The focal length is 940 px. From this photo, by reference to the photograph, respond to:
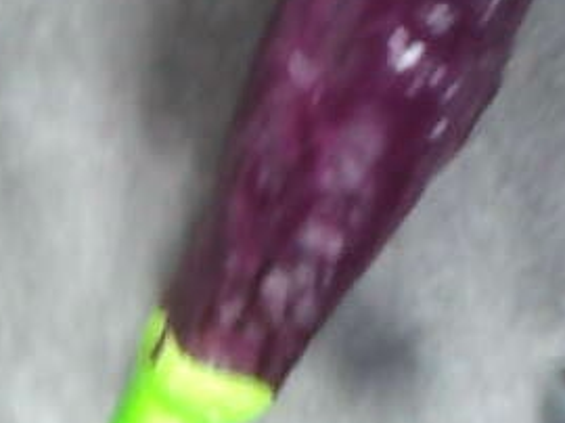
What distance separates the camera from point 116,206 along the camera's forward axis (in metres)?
0.166

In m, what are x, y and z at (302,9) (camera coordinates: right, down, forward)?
(0.003, -0.029, 0.134)

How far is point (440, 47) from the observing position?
0.418ft

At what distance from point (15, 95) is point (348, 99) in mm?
69

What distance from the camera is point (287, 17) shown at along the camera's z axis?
13.6 cm

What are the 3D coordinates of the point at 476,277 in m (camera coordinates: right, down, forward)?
(0.032, 0.011, 0.159)

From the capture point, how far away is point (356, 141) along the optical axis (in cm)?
13.0

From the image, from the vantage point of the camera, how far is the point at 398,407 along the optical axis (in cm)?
16.1

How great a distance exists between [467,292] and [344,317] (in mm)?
21

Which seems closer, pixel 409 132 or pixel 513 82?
pixel 409 132

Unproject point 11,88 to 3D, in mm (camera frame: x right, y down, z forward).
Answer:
(-48, -22, 167)

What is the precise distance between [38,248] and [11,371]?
0.90 inches

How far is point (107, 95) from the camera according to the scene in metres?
0.165

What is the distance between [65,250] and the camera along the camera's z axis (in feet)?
0.548

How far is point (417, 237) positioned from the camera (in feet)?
0.524

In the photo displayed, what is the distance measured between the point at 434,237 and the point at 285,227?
36 mm

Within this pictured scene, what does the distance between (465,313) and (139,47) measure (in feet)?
0.237

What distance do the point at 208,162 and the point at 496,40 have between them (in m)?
0.055

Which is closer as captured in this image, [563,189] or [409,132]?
[409,132]

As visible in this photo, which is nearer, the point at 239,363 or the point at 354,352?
the point at 239,363

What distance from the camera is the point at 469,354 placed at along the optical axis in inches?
6.26
